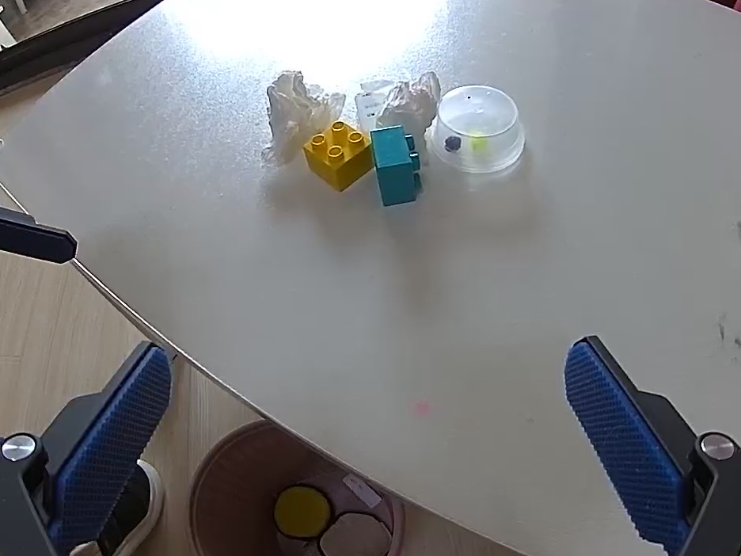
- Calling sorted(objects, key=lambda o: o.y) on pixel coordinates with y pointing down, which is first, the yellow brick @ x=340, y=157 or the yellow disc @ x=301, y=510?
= the yellow brick
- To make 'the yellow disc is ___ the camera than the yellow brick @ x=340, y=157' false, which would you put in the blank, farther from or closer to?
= closer to
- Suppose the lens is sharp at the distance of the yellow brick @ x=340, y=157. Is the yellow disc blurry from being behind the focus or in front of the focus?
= behind the focus
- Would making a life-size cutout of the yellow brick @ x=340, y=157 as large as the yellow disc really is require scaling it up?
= yes
